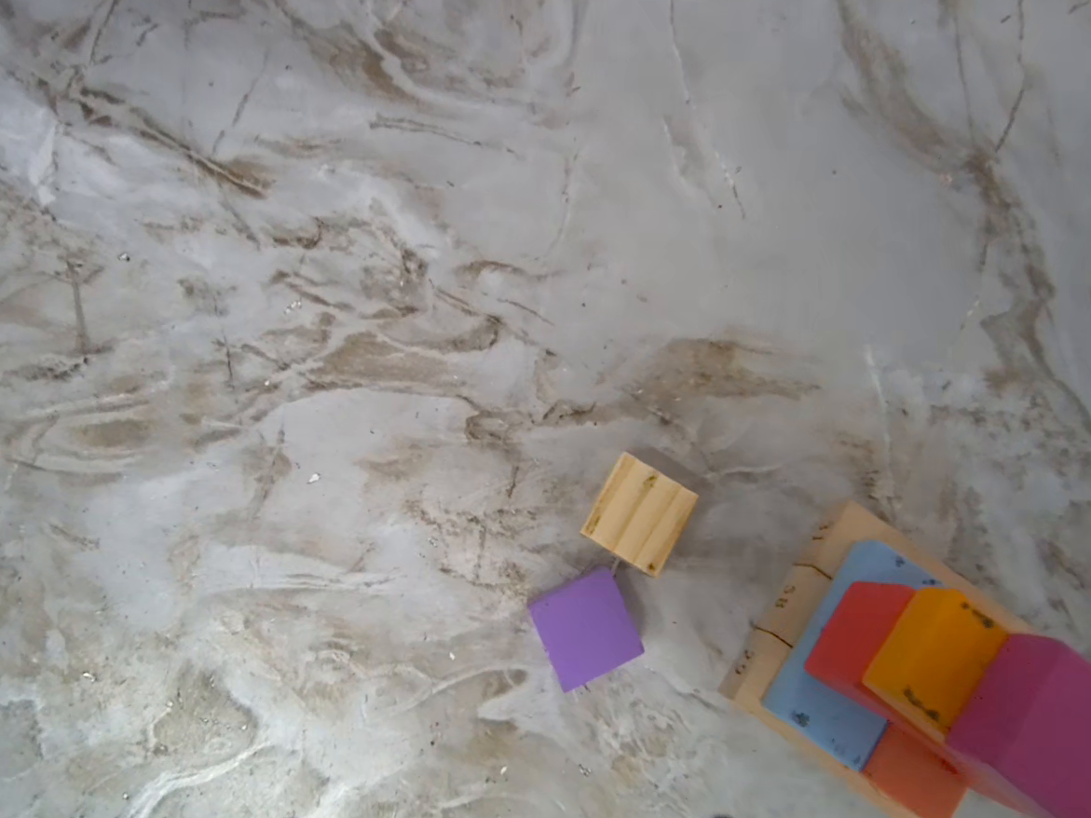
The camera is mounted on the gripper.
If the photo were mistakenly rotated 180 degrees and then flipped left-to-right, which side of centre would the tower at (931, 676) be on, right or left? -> Right.
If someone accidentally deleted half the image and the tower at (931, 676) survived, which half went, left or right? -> Left.
